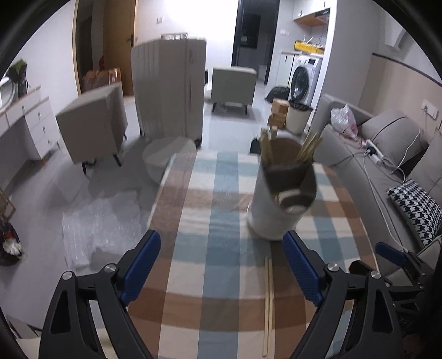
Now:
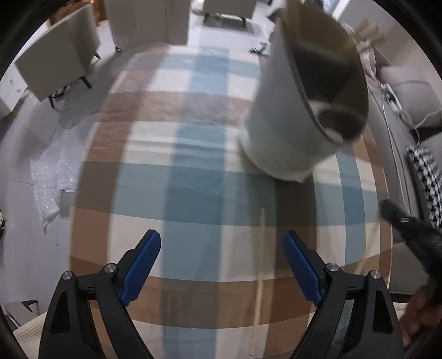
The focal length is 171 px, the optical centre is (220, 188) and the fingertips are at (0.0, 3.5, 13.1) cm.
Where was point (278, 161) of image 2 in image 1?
[269, 229]
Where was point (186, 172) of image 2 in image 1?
[217, 239]
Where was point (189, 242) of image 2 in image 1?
[221, 276]
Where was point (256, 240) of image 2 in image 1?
[261, 274]
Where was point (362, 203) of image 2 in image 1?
[339, 247]
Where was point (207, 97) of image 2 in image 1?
[226, 194]
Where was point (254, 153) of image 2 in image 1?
[256, 226]
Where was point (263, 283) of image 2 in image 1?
[268, 300]
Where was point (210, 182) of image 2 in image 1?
[232, 244]
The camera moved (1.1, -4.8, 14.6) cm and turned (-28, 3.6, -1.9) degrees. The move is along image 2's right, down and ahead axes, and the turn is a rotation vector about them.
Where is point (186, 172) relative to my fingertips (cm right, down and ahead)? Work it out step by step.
In image 1: (217, 239)
Lens distortion: small
Without the rotation = (217, 239) rotated by (28, -3.6, 1.9) degrees = (206, 153)
Parallax in x = 206 - 186 = 20 px
Pixels from centre = 206 - 220 = -14 px
Depth = (focal length * move right - pixels from centre * move ahead) / parallax = (171 * 1.1 - (-14) * 14.6) / 20 = (188.1 - (-204.4)) / 20 = 392.5 / 20 = 19.6 cm
Right of the camera = (x - centre x) * depth / focal length = (186 - 220) * 19.6 / 171 = -3.9 cm
Down from the camera = (y - centre y) * depth / focal length = (172 - 188) * 19.6 / 171 = -1.8 cm
From the fingertips = (right, down, depth) - fingertips = (-3.9, -1.8, 19.6) - (0.0, 3.5, 13.1) = (-3.9, -5.3, 6.5) cm
Between the fingers? no
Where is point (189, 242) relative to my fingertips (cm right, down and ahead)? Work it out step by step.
In image 1: (221, 276)
Lens distortion: too large to triangulate
Estimated depth ≈ 17.1 cm
Right of the camera ≈ -3.2 cm
Down from the camera ≈ 5.7 cm
From the fingertips = (right, down, depth) - fingertips = (-3.2, 5.7, 17.1) - (0.0, 3.5, 13.1) = (-3.2, 2.2, 4.0) cm
Between the fingers? no
